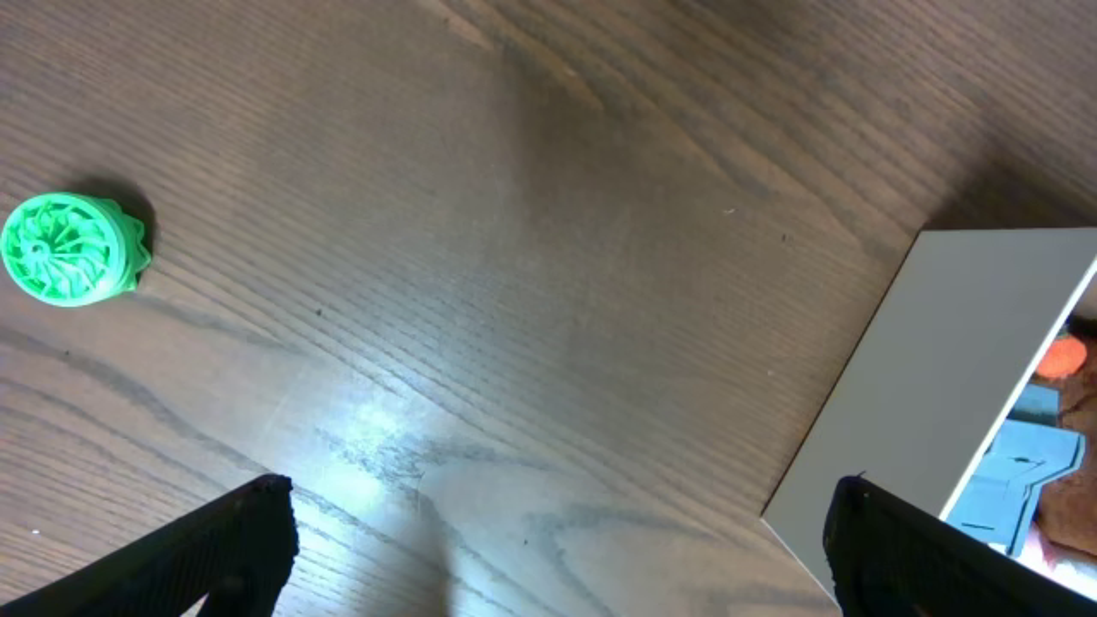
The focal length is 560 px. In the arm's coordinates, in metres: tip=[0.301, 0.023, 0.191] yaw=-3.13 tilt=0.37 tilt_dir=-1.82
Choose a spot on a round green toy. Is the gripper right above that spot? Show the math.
Round green toy: pixel (77, 256)
Going straight down, the gripper lands at: (512, 334)
Gap right in the image ≈ -0.199 m
Gap up in the image ≈ 0.039 m
Image right, in the arm's axes = (cos(yaw), sin(yaw)) = (cos(-3.13), sin(-3.13)) = (-1.000, -0.012)
Image up, in the arm's axes = (-sin(yaw), cos(yaw)) = (0.012, -1.000)
Move = gap right × image right + gap up × image up = -0.199 × (-1.000, -0.012) + 0.039 × (0.012, -1.000) = (0.199, -0.037) m
Goal = tip + move = (0.301, 0.023) + (0.199, -0.037) = (0.500, -0.014) m
Distance to move = √(0.199² + (-0.037)²) = 0.202 m
Lined up (within 0.02 m)? 0.202 ≥ 0.02, so no
